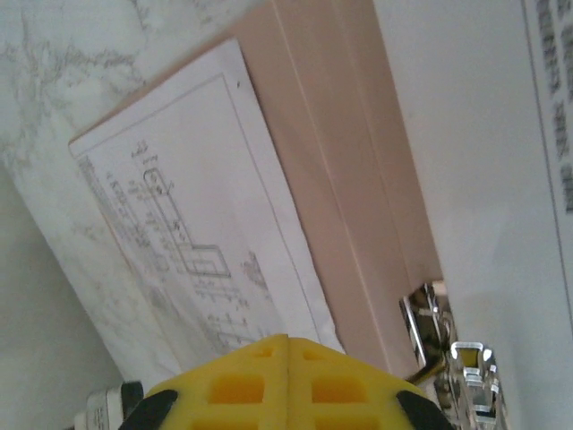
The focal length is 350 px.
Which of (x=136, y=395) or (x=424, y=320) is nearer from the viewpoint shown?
(x=424, y=320)

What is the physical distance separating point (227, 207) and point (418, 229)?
9.6cm

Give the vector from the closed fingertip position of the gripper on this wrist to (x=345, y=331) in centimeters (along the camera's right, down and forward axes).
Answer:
(2.5, 1.4, 6.2)

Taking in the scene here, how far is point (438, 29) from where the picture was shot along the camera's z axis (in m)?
0.088

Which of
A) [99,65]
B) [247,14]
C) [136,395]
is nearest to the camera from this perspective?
[247,14]

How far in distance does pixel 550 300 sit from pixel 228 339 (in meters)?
0.194

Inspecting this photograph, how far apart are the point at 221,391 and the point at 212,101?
0.120m

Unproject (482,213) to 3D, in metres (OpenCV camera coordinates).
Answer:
(0.055, -0.001, 0.099)

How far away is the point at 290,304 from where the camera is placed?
176 mm

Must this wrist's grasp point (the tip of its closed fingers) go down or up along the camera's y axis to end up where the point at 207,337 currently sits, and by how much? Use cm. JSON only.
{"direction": "down", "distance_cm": 5.4}

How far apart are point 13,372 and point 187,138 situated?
0.562 m

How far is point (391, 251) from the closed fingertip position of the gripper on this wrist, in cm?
5.4

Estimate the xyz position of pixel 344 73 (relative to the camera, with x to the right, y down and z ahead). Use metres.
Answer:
(0.018, -0.044, 0.108)

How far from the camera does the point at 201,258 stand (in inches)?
8.57

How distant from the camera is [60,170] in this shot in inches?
12.64

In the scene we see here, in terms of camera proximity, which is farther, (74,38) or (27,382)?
(27,382)

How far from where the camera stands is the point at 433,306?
0.400ft

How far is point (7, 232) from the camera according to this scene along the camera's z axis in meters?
0.523

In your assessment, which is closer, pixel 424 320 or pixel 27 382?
pixel 424 320

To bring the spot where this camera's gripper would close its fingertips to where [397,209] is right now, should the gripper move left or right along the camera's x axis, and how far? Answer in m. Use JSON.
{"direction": "right", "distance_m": 0.036}

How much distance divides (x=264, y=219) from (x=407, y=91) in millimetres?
85

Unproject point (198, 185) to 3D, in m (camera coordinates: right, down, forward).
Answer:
(-0.047, -0.017, 0.187)

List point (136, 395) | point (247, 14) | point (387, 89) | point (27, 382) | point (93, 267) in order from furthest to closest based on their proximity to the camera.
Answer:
point (27, 382), point (93, 267), point (136, 395), point (247, 14), point (387, 89)

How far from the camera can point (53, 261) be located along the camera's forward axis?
0.561m

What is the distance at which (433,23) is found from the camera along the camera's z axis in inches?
3.45

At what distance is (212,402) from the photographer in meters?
0.065

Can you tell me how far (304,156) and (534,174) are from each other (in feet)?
0.233
